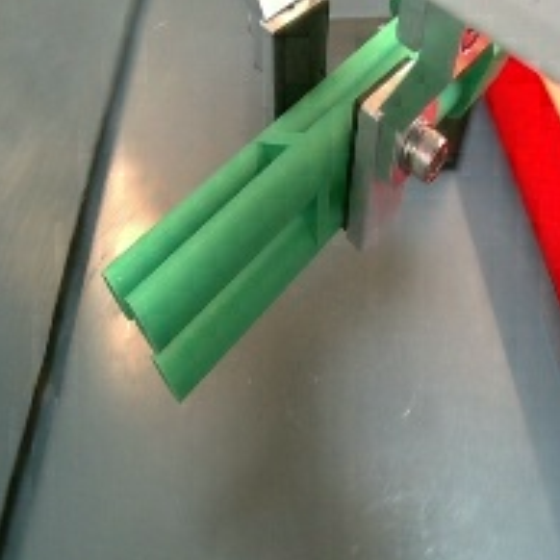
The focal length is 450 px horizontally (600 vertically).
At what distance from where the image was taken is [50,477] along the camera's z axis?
0.667ft

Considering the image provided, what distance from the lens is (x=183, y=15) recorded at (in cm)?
36.2

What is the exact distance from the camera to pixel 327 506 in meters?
0.192

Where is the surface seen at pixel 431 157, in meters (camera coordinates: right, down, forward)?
(0.038, -0.023, 0.112)

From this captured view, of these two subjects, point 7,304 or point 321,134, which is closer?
point 321,134

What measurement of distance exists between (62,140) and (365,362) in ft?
0.647

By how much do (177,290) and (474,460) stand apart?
0.521 feet

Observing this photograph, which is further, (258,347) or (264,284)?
(258,347)

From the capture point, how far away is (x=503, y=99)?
0.279m

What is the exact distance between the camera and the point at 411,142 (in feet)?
0.375

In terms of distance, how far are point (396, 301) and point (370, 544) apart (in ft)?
0.303

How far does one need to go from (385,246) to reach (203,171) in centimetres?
11.7

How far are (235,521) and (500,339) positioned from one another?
0.474 ft

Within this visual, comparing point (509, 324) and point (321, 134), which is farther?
point (509, 324)

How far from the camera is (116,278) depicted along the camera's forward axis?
0.103 m

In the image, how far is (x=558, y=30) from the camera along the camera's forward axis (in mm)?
59

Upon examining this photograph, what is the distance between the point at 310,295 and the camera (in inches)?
9.44

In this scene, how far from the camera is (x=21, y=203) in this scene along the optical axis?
237 mm

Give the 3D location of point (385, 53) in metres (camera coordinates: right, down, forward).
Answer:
(0.032, -0.052, 0.136)

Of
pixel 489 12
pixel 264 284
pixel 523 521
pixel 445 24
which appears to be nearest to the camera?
pixel 489 12

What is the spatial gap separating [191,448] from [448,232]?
0.539 feet

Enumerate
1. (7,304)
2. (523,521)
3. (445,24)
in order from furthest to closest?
(7,304) → (523,521) → (445,24)

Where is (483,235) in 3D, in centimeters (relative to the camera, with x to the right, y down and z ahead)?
(11.7, -1.9, 25.3)
